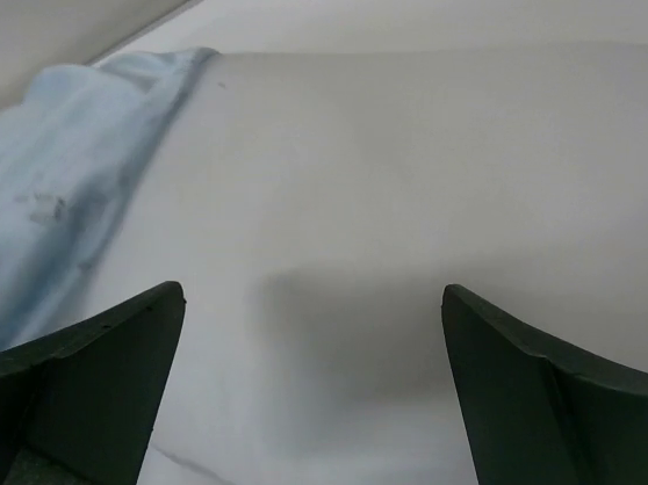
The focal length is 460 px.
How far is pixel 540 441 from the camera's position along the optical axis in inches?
3.18

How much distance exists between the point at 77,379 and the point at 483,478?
0.313 ft

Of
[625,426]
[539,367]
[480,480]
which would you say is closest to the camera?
[625,426]

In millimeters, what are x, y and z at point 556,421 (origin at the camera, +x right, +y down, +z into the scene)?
(39, 30, 75)

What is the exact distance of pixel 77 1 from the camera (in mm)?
482

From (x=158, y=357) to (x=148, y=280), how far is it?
0.546 feet

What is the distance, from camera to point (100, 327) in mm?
103

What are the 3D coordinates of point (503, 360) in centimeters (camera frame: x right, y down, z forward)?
(3.9, 2.6, 9.8)

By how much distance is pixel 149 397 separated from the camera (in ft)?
0.405

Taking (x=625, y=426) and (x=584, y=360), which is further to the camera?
(x=584, y=360)

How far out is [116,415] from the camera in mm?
105

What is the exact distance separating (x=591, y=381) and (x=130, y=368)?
99 mm

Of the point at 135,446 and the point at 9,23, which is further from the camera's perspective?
the point at 9,23

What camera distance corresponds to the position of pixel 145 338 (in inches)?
4.75

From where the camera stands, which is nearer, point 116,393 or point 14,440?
point 14,440

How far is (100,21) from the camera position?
1.698ft

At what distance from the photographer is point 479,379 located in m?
0.114

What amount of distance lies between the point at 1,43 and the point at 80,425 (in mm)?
599

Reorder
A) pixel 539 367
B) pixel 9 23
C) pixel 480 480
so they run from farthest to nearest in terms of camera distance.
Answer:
pixel 9 23 → pixel 480 480 → pixel 539 367

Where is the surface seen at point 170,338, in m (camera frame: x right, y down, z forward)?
(-0.047, 0.029, 0.139)

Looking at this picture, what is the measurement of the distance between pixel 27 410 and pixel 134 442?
0.152 feet

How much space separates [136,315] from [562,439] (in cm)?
9.6

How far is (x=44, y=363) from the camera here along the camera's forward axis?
0.266ft
